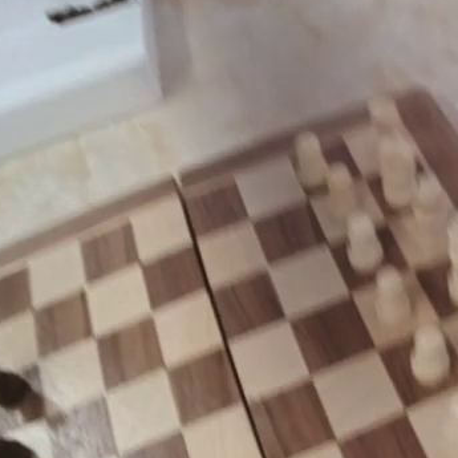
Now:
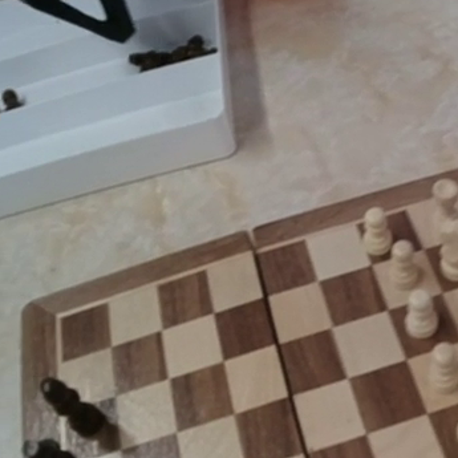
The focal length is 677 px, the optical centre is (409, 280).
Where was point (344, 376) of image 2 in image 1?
[283, 317]
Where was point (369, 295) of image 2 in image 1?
[307, 229]
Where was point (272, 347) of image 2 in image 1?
[204, 294]
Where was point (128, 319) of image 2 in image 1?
[50, 281]
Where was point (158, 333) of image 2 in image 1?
[82, 293]
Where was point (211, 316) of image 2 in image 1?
[138, 269]
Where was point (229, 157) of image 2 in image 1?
[154, 106]
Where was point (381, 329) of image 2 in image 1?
[322, 264]
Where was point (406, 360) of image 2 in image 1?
[350, 293]
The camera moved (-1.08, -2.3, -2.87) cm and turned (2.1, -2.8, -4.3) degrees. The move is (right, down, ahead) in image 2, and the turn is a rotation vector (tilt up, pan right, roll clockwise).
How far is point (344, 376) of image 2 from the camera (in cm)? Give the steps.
Match in image 1: (283, 317)
Lens distortion: small
With the camera's turn undone = (283, 317) rotated by (-2.1, 2.8, 4.3) degrees = (313, 333)
Parallax in y = 333 - 376 = -43 px
Pixels from centre = 333 - 280 = 53 px
Depth = (focal length * move down - pixels from centre * move ahead) / parallax = (677 * (-2.3) - 53 * (-2.87)) / (-43) = (-1557.1 - (-152.11)) / (-43) = -1404.99 / (-43) = 32.7 cm
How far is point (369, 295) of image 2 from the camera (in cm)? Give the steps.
Match in image 1: (307, 229)
Lens distortion: small
With the camera's turn undone = (307, 229) rotated by (-2.1, 2.8, 4.3) degrees = (344, 248)
Parallax in y = 248 - 295 = -47 px
Pixels from centre = 248 - 280 = -32 px
Depth = (focal length * move down - pixels from centre * move ahead) / parallax = (677 * (-2.3) - (-32) * (-2.87)) / (-47) = (-1557.1 - 91.84) / (-47) = -1648.94 / (-47) = 35.1 cm
